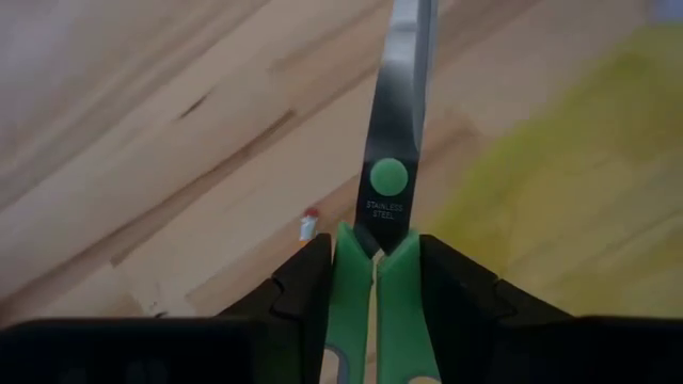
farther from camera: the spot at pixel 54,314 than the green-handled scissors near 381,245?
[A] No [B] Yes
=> B
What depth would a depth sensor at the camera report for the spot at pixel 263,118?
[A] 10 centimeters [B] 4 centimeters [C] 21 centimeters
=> C
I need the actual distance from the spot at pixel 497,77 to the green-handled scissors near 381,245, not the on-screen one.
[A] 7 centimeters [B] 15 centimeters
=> B
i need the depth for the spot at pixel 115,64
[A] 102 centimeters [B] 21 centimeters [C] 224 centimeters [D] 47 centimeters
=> B
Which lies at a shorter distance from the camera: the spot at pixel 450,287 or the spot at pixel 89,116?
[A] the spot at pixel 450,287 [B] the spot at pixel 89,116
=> A
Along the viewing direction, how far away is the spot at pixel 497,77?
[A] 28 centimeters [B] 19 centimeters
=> B
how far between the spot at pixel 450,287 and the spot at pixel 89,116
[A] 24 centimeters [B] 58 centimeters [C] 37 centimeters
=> A
